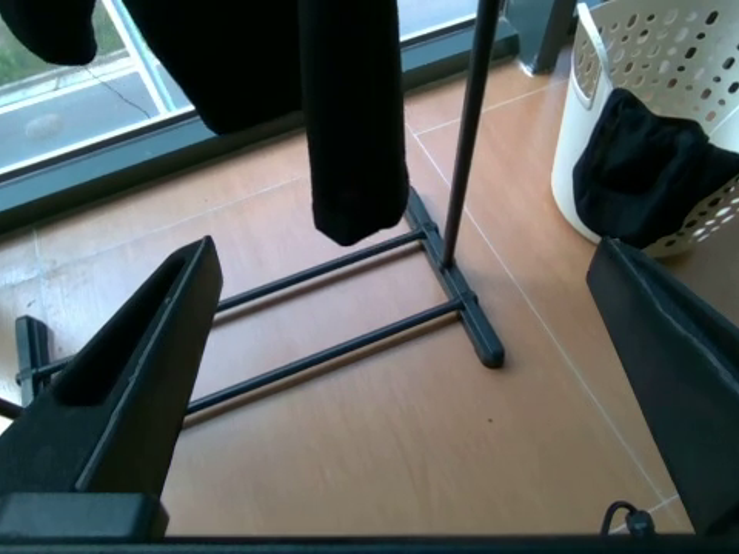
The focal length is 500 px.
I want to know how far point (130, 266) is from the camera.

It's 101cm away.

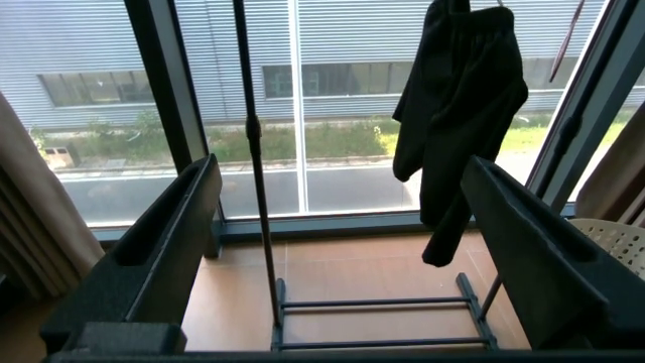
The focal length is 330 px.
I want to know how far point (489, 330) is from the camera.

It's 100cm away.

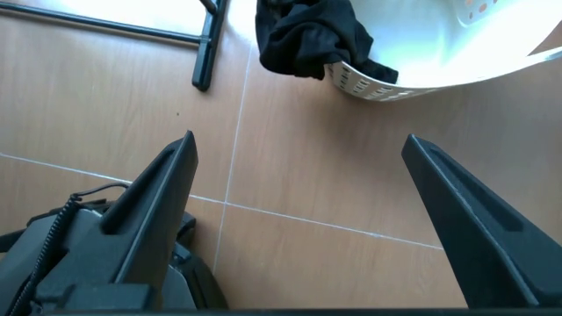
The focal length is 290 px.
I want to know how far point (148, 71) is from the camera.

It's 74cm away.

